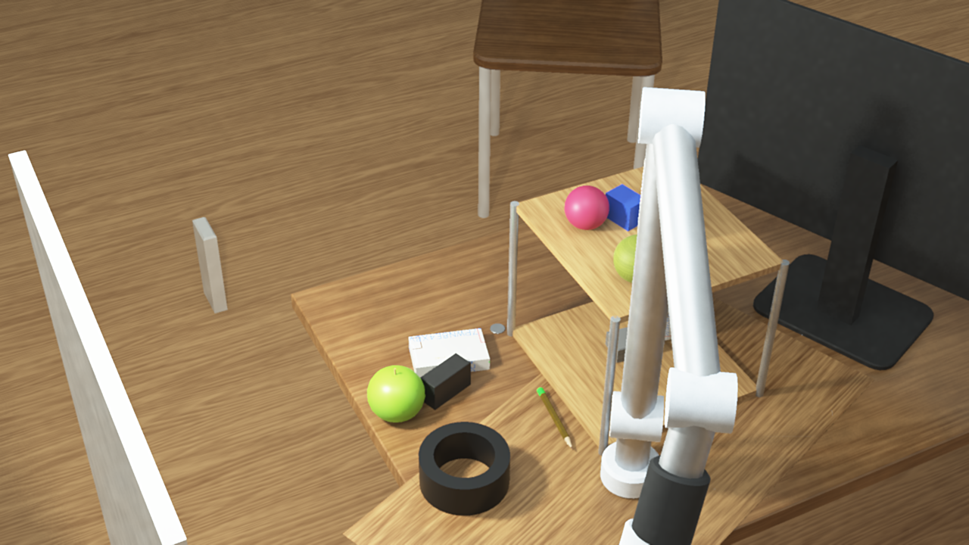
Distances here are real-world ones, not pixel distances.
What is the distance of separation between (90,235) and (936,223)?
2192 millimetres

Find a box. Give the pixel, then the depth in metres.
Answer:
[447,346], 1.811 metres

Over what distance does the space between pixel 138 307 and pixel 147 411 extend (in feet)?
1.14

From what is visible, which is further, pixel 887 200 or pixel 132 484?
pixel 887 200

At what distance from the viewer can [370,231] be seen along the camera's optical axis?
3.28 metres

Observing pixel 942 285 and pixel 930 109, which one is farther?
pixel 942 285

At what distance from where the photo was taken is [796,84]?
1763 millimetres

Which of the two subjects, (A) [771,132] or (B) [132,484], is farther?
(A) [771,132]

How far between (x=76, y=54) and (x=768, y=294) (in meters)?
2.70

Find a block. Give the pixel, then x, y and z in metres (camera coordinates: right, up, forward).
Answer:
(446, 381), at (-0.050, -0.143, 1.732)

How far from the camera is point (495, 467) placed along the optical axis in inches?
63.06

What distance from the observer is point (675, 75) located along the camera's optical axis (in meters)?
3.89

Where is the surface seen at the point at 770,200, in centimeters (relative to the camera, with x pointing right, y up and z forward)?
(41.0, 10.4, 188.9)

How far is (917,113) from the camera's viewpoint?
5.463ft

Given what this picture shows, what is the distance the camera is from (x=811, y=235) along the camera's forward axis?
6.732 feet

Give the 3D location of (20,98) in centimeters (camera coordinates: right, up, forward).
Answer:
(-132.2, 49.5, 375.1)

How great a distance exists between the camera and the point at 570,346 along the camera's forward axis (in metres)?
1.83

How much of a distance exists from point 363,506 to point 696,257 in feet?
4.87

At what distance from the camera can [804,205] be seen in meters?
1.85
